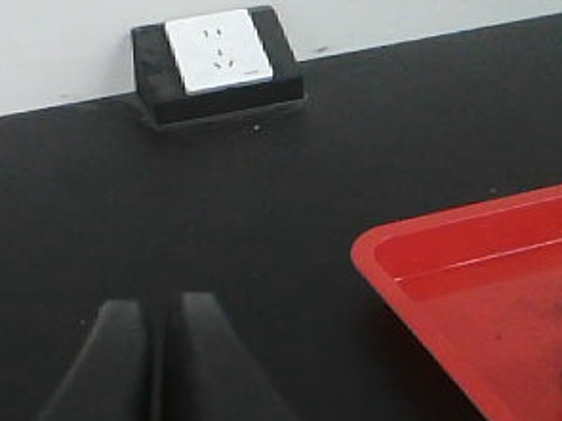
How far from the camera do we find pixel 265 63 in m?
0.891

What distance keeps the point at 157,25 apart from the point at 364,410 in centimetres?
49.2

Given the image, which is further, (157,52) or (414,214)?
(157,52)

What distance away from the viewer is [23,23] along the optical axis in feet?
2.836

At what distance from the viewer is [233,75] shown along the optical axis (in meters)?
0.876

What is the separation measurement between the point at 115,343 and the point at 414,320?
18.08 inches

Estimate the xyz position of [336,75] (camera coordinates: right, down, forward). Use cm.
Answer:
(5.6, -13.7, 95.5)

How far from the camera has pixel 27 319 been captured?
61.6cm

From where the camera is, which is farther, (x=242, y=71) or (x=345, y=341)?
(x=242, y=71)

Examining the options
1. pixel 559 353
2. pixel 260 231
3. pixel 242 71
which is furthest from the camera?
pixel 242 71

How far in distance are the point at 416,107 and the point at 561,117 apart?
121 mm

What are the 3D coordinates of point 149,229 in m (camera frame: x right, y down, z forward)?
(-0.099, 0.015, 0.708)

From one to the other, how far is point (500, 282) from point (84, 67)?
18.44 inches

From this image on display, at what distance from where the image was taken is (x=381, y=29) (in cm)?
101.1

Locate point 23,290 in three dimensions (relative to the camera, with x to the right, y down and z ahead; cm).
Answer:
(-17.8, 5.6, 64.4)

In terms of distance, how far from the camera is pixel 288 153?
2.664 ft

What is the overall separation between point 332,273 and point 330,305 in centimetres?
3.9

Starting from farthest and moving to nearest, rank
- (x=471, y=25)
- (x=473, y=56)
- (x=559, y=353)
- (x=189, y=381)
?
(x=471, y=25), (x=473, y=56), (x=559, y=353), (x=189, y=381)

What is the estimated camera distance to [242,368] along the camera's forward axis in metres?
0.098

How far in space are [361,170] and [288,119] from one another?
118 mm

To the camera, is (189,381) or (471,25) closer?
(189,381)

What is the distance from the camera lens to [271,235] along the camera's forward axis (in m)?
0.697

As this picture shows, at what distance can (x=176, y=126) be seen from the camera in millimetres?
865
